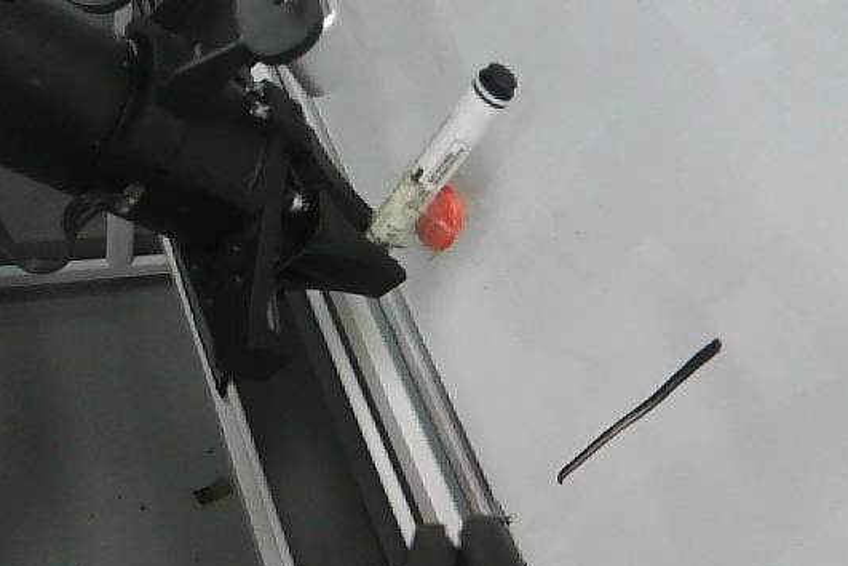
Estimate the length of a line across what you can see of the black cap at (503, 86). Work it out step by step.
Real span ≈ 1.4 cm
Edge pixels: (485, 69), (514, 97)
Apparent span = √((514 − 485)² + (97 − 69)²) = 40 px
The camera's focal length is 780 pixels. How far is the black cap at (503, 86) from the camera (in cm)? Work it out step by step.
Distance from the camera = focal length × real span ÷ apparent span = 780 × 1.4 ÷ 40 = 27.3 cm
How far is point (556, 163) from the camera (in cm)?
30.0
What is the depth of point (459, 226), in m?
0.336
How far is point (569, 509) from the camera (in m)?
0.326
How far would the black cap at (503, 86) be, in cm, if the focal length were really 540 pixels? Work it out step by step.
Distance from the camera = focal length × real span ÷ apparent span = 540 × 1.4 ÷ 40 = 18.9 cm
